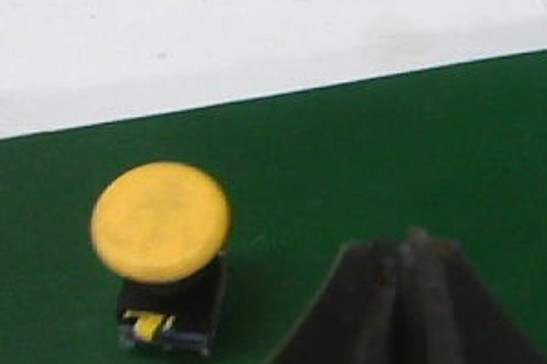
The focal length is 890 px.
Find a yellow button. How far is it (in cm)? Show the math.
Pixel: (161, 218)
Edges: (92, 222), (229, 222)
Size in the image = 229 - 92 = 137 px
Actual size: about 4.0 cm
Distance from the camera = focal length * actual size / size in the image = 890 * 4.0 / 137 = 26.0 cm
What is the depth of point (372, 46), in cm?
48.1
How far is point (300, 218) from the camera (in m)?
0.344
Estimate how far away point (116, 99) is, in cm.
45.0
